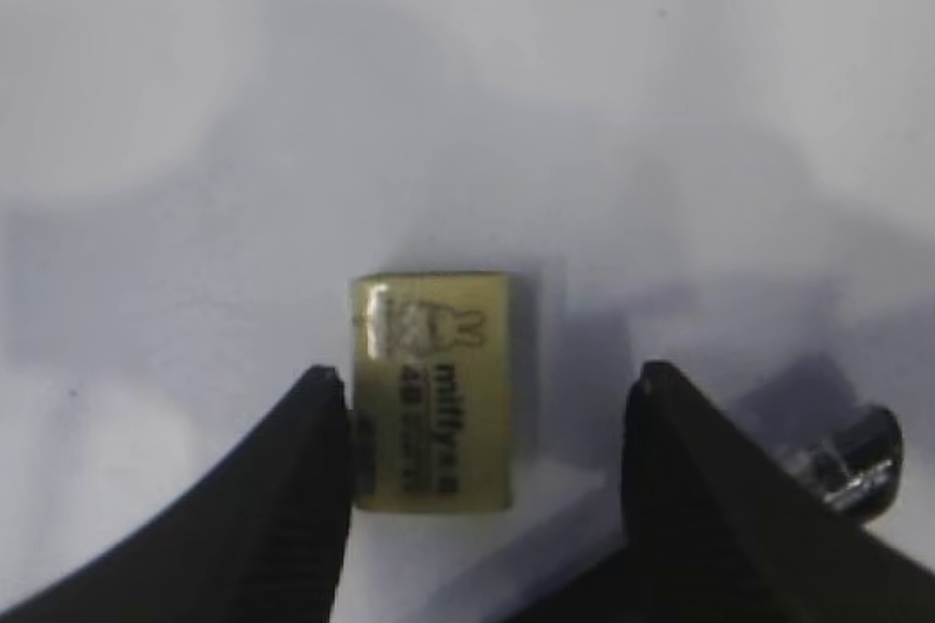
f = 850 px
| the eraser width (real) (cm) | 2 |
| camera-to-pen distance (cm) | 11 |
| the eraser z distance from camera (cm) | 11 |
